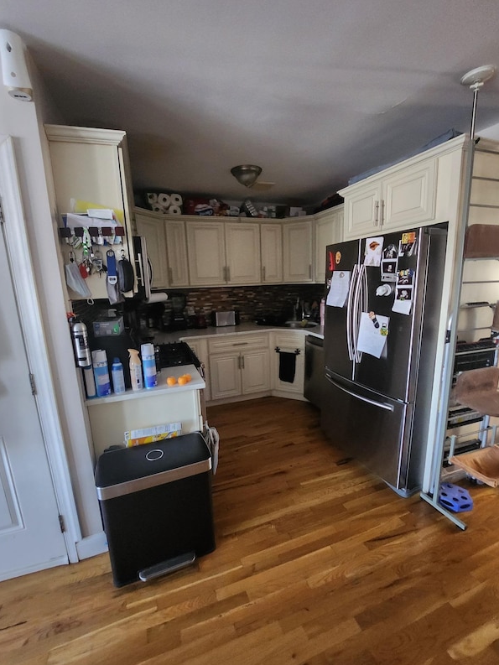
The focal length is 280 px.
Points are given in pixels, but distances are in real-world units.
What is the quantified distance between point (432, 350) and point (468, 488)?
41.9 inches

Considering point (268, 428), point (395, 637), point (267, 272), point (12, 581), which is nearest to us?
point (395, 637)

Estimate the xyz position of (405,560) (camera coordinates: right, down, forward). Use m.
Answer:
(0.80, 1.17, 1.49)

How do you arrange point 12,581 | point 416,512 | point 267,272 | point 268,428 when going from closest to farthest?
point 12,581
point 416,512
point 268,428
point 267,272

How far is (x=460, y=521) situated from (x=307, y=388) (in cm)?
165

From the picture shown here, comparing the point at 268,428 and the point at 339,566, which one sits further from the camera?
the point at 268,428

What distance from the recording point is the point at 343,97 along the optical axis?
1.54m

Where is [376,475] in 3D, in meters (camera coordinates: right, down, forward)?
(0.91, 1.04, 2.08)

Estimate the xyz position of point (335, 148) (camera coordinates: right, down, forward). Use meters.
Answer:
(0.65, -1.41, 2.16)

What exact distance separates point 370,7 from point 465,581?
96.8 inches

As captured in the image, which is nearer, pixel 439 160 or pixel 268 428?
pixel 439 160

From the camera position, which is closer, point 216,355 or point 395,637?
point 395,637

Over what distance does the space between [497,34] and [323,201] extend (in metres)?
2.27

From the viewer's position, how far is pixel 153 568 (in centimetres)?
140

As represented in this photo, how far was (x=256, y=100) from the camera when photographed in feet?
5.03

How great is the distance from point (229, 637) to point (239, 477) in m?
0.95

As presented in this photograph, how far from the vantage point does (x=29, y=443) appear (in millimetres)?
1349

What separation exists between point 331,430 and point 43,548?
79.1 inches

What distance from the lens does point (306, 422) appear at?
9.37 ft

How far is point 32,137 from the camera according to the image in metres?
1.15

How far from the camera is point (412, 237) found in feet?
5.27

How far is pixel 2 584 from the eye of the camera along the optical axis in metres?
1.40

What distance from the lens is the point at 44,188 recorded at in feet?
3.91
